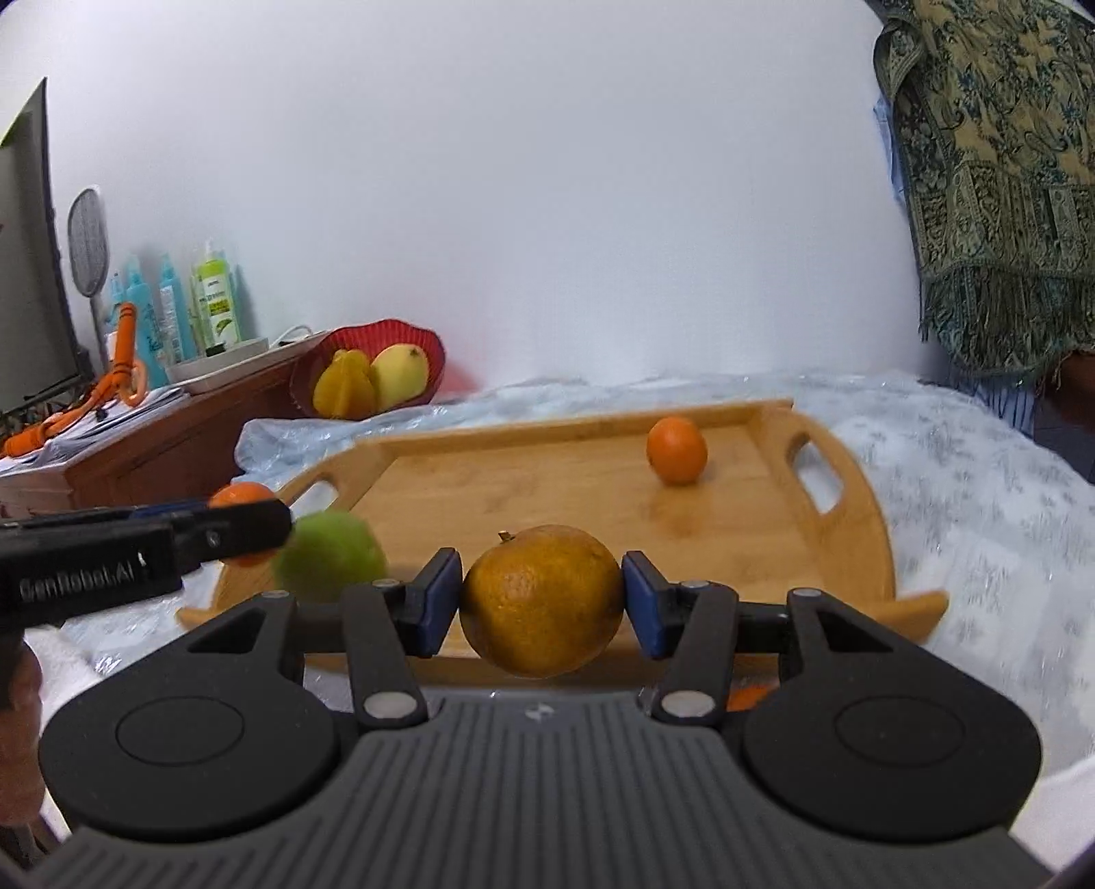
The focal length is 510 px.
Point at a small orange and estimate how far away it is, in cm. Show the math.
Position in the image: (676, 452)
Endpoints: (677, 415), (677, 486)
Span in the image = 486 - 415 = 71 px
Real span ≈ 4.3 cm
Distance = focal length × real span / span in the image = 510 × 4.3 / 71 = 30.9 cm
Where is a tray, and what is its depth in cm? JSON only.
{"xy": [548, 479], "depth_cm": 34.9}
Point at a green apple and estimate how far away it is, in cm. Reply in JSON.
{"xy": [329, 558], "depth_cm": 21.1}
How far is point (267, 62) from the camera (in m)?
0.628
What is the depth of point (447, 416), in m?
0.543
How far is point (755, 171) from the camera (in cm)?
57.8
